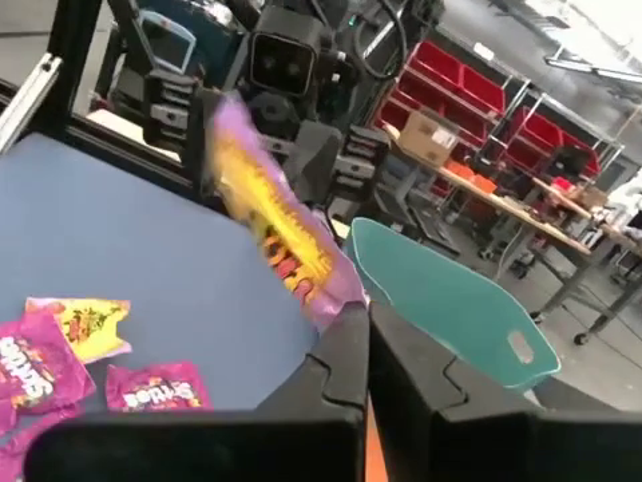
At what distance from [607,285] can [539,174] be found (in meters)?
1.325

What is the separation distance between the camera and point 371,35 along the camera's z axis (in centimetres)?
47.9

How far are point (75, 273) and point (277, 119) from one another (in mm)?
248

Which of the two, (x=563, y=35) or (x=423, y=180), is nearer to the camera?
(x=423, y=180)

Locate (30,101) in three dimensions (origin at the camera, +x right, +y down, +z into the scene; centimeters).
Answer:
(-35.2, -16.9, 52.4)

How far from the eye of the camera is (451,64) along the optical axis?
4105 mm

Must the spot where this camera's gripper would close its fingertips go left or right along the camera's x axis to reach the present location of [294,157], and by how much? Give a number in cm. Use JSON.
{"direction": "left", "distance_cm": 2.9}

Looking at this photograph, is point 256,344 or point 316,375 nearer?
point 316,375

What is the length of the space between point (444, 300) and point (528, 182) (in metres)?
3.799

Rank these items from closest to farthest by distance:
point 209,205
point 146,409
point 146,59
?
point 146,409 < point 146,59 < point 209,205

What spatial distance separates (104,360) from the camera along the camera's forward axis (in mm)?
347

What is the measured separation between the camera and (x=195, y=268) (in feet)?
1.657

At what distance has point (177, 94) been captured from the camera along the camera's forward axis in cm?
31.5

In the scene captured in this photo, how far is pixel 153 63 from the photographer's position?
55.1 cm

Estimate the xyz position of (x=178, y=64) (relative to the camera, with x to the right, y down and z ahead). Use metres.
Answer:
(-0.750, -0.925, 2.284)

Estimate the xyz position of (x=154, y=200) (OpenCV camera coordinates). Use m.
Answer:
(-0.222, -0.054, 0.579)

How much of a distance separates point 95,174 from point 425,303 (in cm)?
47.8

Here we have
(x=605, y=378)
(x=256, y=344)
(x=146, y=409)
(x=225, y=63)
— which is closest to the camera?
(x=146, y=409)

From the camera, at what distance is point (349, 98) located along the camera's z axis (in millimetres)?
433

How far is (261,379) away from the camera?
1.361 feet

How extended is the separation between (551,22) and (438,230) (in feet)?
10.670

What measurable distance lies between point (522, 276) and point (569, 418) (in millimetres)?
4702

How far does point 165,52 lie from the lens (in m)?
2.275

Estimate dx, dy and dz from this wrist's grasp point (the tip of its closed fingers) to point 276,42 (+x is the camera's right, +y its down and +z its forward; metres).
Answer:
(-0.041, -0.150, 0.177)

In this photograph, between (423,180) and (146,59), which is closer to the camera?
(146,59)

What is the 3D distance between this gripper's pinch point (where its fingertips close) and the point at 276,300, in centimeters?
43.2

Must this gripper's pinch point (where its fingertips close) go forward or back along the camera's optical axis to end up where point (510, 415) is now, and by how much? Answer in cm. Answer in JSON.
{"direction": "back", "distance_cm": 6.8}
